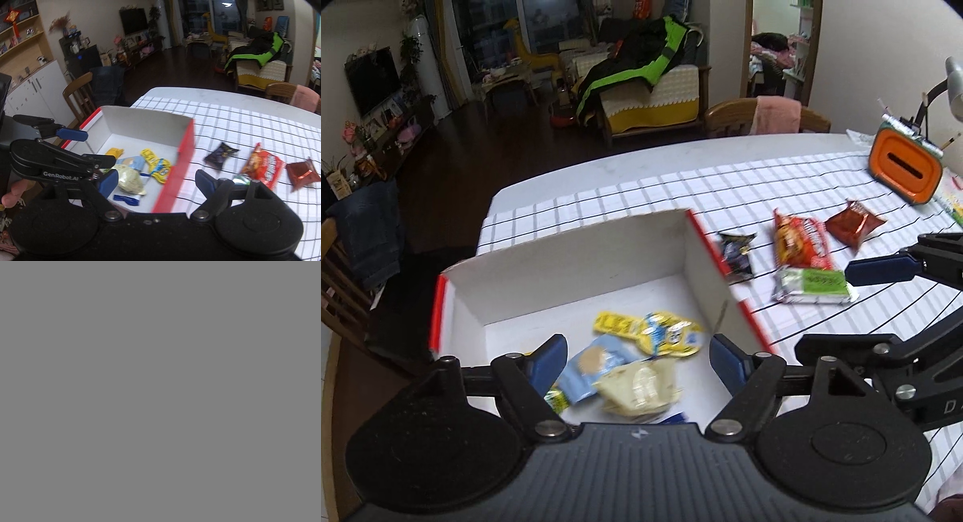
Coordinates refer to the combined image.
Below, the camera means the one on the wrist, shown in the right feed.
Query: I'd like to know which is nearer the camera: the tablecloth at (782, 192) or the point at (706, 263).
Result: point at (706, 263)
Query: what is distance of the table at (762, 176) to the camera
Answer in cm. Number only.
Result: 52.6
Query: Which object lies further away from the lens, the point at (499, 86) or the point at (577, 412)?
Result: point at (499, 86)
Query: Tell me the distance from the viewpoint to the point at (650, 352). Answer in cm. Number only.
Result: 30.9
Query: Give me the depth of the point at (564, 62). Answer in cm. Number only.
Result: 311.1
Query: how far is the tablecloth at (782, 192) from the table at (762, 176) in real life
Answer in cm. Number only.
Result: 5.6
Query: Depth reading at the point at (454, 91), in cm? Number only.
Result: 317.2
